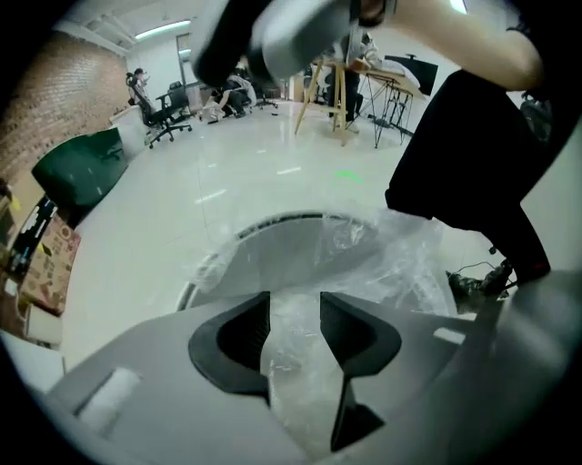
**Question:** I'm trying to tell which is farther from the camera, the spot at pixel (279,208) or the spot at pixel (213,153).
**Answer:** spot at pixel (213,153)

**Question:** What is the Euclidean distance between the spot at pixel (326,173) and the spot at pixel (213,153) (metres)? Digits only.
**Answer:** 0.896

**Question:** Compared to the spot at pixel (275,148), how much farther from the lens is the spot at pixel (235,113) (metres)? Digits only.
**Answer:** 0.967

